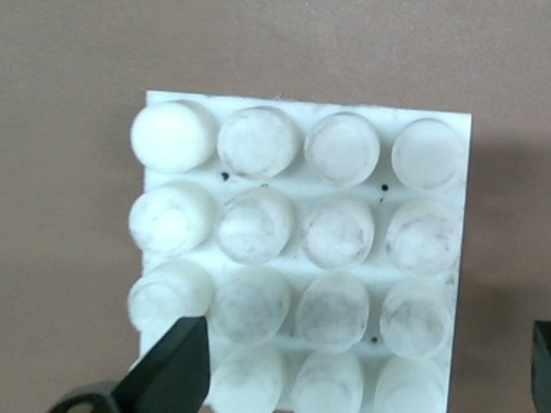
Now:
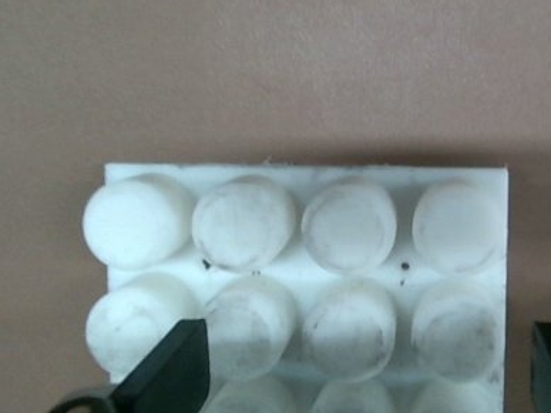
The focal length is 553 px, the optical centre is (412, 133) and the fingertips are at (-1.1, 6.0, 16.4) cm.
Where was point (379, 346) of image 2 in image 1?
[360, 243]
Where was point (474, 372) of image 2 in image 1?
[433, 268]
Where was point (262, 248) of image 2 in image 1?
[272, 161]
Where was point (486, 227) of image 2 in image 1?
[450, 155]
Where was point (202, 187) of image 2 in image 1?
[225, 114]
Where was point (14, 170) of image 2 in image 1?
[70, 92]
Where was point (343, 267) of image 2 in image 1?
[336, 179]
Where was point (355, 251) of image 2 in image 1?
[345, 167]
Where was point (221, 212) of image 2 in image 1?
[242, 131]
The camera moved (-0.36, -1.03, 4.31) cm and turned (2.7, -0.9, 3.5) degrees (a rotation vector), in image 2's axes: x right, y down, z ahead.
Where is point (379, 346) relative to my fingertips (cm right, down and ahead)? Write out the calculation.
Same point in image 1: (360, 243)
Lens distortion: small
Corrected for the turn = (360, 243) rotated by (-2.7, 0.9, -3.5) degrees = (376, 273)
Parallax in y = 273 - 346 = -73 px
Pixels from centre = 273 - 133 = 140 px
Depth = (focal length * move down - pixels from centre * move ahead) / parallax = (553 * (-1.03) - 140 * 4.31) / (-73) = (-569.59 - 603.4) / (-73) = -1172.99 / (-73) = 16.1 cm
Right of the camera = (x - centre x) * depth / focal length = (379 - 412) * 16.1 / 553 = -1.0 cm
Down from the camera = (y - centre y) * depth / focal length = (346 - 133) * 16.1 / 553 = 6.2 cm
From the fingertips = (right, down, depth) - fingertips = (-1.0, 6.2, 16.1) - (-1.1, 6.0, 16.4) = (0.1, 0.2, -0.3) cm
Would the fingertips close on that exact spot? yes
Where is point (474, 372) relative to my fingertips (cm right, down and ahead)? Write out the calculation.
Same point in image 1: (433, 268)
Lens distortion: small
Corrected for the turn = (433, 268) rotated by (-2.7, 0.9, -3.5) degrees = (451, 294)
Parallax in y = 294 - 372 = -78 px
Pixels from centre = 294 - 133 = 161 px
Depth = (focal length * move down - pixels from centre * move ahead) / parallax = (553 * (-1.03) - 161 * 4.31) / (-78) = (-569.59 - 693.91) / (-78) = -1263.5 / (-78) = 16.2 cm
Right of the camera = (x - centre x) * depth / focal length = (474 - 412) * 16.2 / 553 = 1.8 cm
Down from the camera = (y - centre y) * depth / focal length = (372 - 133) * 16.2 / 553 = 7.0 cm
From the fingertips = (right, down, depth) - fingertips = (1.8, 7.0, 16.2) - (-1.1, 6.0, 16.4) = (2.9, 1.0, -0.2) cm
Would the fingertips close on that exact spot? maybe
